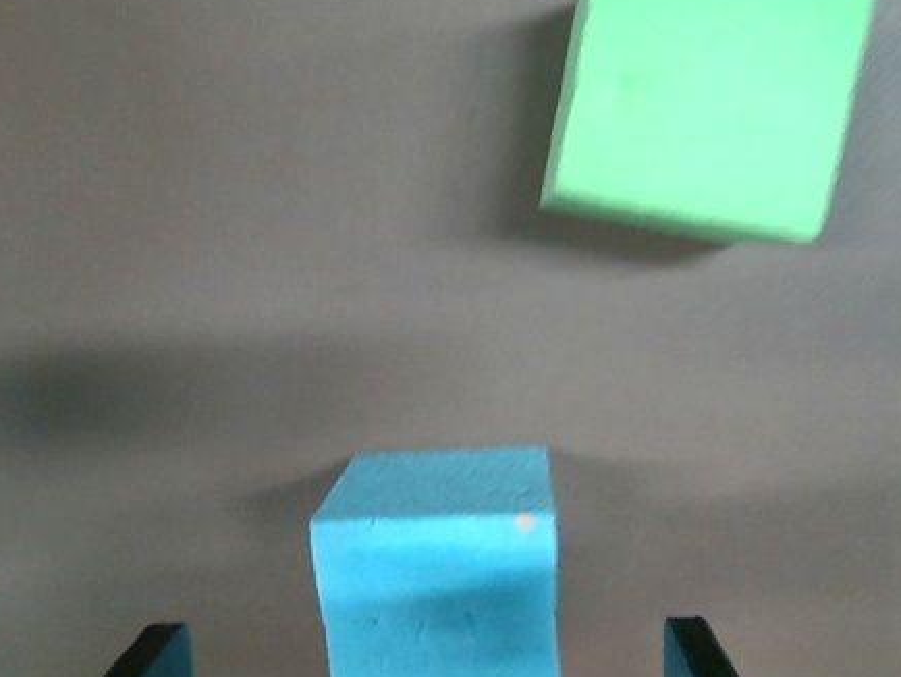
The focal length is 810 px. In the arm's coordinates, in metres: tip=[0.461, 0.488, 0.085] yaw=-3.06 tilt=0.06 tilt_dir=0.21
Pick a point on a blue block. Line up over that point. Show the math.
Blue block: at (434, 543)
Going straight down, the gripper lands at: (440, 592)
Error right in the picture ~ -0.001 m
Error up in the picture ~ 0.012 m
Picture right, in the arm's axes = (cos(yaw), sin(yaw)) = (cos(-3.06), sin(-3.06)) = (-0.997, -0.082)
Picture up, in the arm's axes = (-sin(yaw), cos(yaw)) = (0.082, -0.997)
Move = error right * picture right + error up * picture up = -0.001 * (-0.997, -0.082) + 0.012 * (0.082, -0.997) = (0.002, -0.012) m
New position = tip + move = (0.461, 0.488) + (0.002, -0.012) = (0.463, 0.476) m
Distance to move = sqrt(0.002**2 + (-0.012)**2) = 0.012 m
Lined up before the move (within 0.02 m)? 0.012 < 0.02, so yes
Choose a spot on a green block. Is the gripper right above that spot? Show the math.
Green block: at (717, 48)
Going straight down, the gripper lands at: (440, 592)
Error right in the picture ~ 0.062 m
Error up in the picture ~ 0.119 m
Picture right, in the arm's axes = (cos(yaw), sin(yaw)) = (cos(-3.06), sin(-3.06)) = (-0.997, -0.082)
Picture up, in the arm's axes = (-sin(yaw), cos(yaw)) = (0.082, -0.997)
Move = error right * picture right + error up * picture up = 0.062 * (-0.997, -0.082) + 0.119 * (0.082, -0.997) = (-0.052, -0.124) m
New position = tip + move = (0.461, 0.488) + (-0.052, -0.124) = (0.409, 0.364) m
Distance to move = sqrt((-0.052)**2 + (-0.124)**2) = 0.134 m
Lined up (within 0.02 m)? 0.134 >= 0.02, so no
